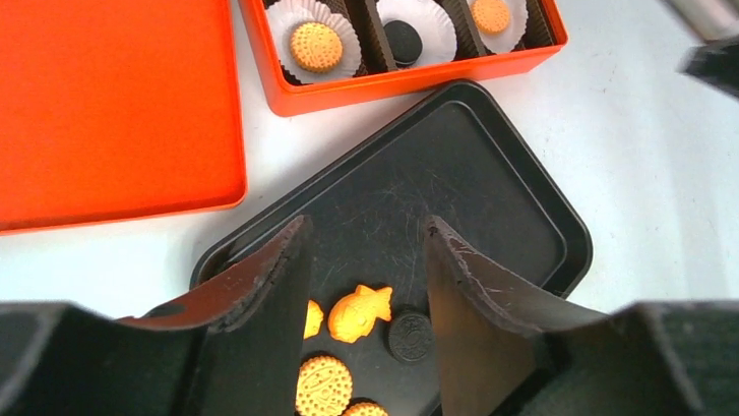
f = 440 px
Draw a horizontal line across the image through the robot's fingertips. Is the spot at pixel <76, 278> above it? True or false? False.
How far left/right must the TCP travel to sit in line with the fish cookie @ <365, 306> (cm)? Left 0.4 centimeters.
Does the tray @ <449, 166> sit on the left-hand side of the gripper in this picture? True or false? False.
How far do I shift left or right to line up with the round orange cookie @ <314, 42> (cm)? Left 5.1 centimeters.
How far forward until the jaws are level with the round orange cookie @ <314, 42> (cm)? 26.8 centimeters.
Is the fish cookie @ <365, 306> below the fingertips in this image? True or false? True.
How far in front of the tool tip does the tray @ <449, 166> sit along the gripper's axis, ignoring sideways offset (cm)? 20.5 centimeters.
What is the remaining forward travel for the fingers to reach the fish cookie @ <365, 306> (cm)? 6.5 centimeters.
